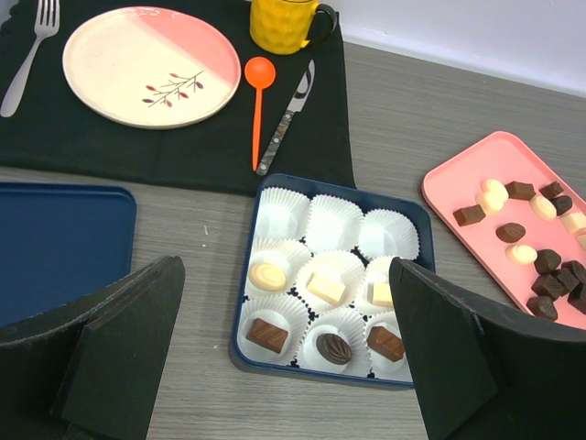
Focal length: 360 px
Q1. I need to line up with the blue box at column 369, row 201. How far sideways? A rough figure will do. Write numbers in words.
A1. right nine centimetres

Q2. Looking at this frame, how far are the fingertips from the cream-white chocolate at column 522, row 254? A rough figure will do. Write numbers in words.
A2. forty centimetres

Q3. How far off is the blue box at column 369, row 201 from whoever took this picture? A rough figure will do. Write numbers in words.
A3. thirty-nine centimetres

